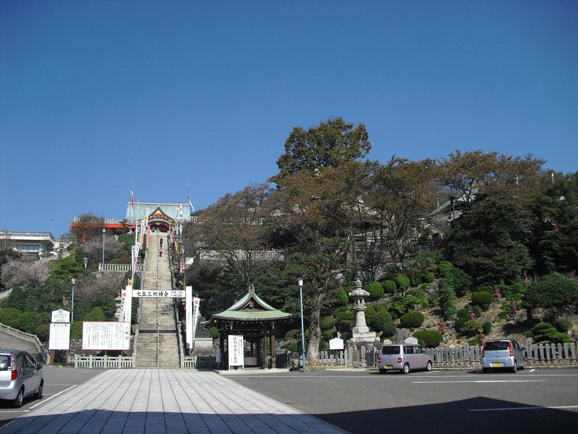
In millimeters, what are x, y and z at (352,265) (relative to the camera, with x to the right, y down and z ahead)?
(3862, 2929, 28656)

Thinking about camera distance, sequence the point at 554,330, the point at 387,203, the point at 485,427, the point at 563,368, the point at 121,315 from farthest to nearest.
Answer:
the point at 387,203
the point at 121,315
the point at 554,330
the point at 563,368
the point at 485,427

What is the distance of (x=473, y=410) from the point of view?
9742 millimetres

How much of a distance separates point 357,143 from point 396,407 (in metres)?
37.7

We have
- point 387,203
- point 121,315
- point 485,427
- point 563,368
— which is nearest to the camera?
point 485,427

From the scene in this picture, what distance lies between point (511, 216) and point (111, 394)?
95.5 ft

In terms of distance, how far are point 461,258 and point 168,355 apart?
21479 millimetres

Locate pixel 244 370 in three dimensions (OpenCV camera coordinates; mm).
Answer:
(-2267, 7891, 24359)

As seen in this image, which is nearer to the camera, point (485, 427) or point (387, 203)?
point (485, 427)

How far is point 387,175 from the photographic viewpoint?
3581cm

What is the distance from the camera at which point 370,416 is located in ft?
31.9

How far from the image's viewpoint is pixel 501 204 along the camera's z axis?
33594 mm

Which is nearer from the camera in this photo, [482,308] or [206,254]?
[482,308]

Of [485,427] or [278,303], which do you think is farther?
[278,303]

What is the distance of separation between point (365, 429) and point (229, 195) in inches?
1310

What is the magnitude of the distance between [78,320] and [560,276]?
3425 centimetres

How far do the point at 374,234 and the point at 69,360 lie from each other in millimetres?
23660

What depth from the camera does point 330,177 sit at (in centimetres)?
3862

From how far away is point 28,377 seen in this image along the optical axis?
12055 mm

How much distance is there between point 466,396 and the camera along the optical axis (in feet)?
38.4

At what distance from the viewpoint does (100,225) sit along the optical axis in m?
63.8

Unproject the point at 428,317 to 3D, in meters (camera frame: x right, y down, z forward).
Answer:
(9.23, 6.65, 31.34)

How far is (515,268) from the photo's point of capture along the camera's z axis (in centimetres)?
3164
